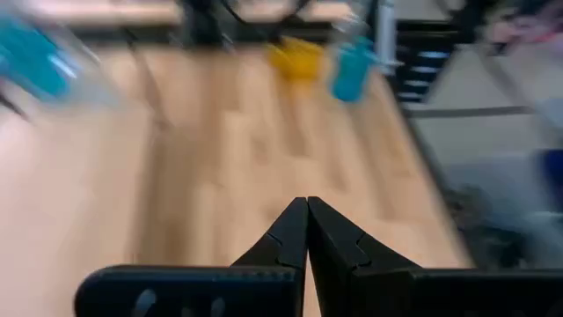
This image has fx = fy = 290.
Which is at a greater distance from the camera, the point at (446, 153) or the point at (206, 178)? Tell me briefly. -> The point at (446, 153) is the farther one.
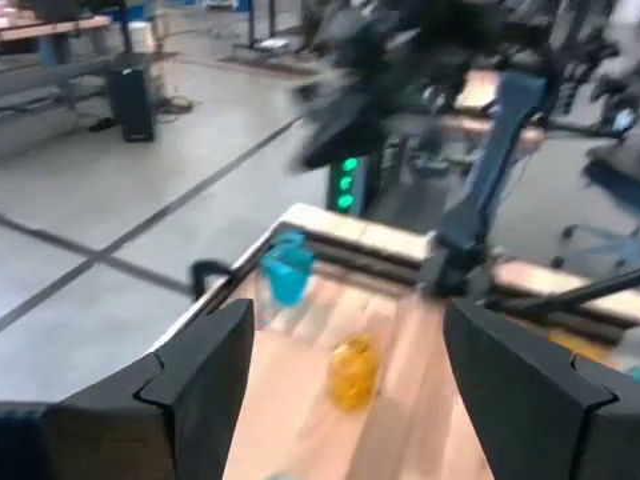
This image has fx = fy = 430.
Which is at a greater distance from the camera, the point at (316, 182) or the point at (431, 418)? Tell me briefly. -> The point at (316, 182) is the farther one.
